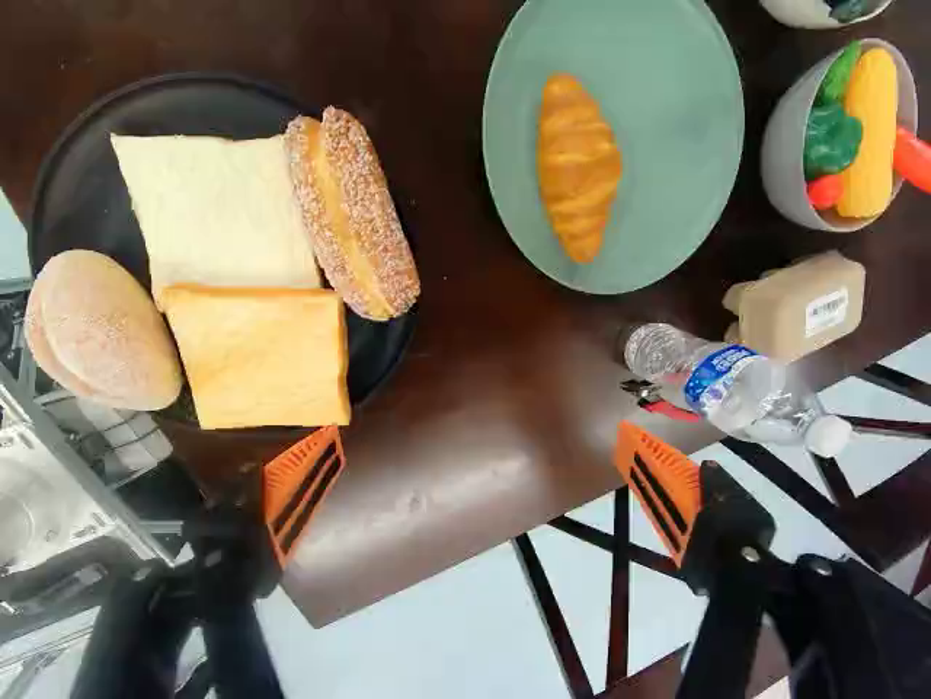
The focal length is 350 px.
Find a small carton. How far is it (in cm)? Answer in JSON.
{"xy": [800, 306], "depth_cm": 33.8}
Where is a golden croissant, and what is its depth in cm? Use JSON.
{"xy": [581, 166], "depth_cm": 26.6}
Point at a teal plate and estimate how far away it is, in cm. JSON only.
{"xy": [684, 219], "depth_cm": 33.8}
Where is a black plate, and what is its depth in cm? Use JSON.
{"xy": [389, 351], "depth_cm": 30.1}
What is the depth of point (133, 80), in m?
0.22
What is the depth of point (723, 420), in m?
0.28
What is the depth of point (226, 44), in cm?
22.4
